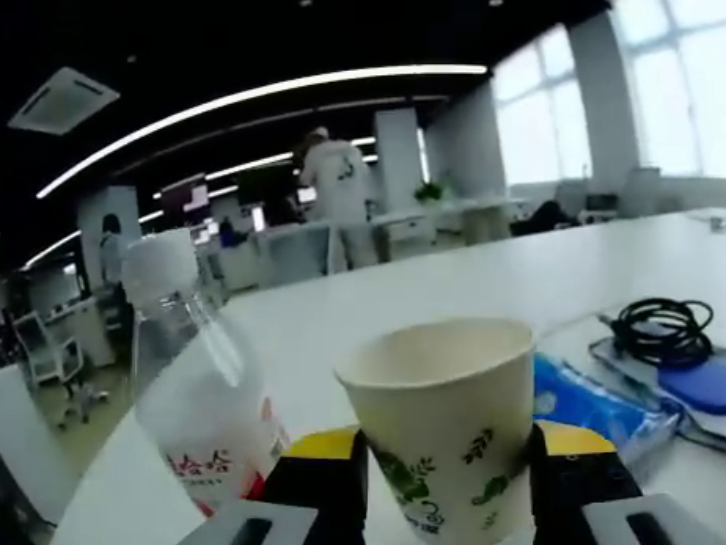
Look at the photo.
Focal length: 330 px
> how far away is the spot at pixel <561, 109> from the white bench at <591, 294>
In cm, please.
335 cm.
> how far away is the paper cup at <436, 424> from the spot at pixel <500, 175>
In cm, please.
469 cm.
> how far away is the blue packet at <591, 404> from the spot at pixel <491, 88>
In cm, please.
482 cm.
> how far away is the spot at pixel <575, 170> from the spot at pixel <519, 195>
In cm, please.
109 cm.
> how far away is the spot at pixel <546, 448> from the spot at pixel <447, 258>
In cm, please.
78 cm.
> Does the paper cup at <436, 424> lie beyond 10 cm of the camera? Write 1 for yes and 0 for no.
0
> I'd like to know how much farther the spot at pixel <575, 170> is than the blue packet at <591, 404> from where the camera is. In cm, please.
260 cm.
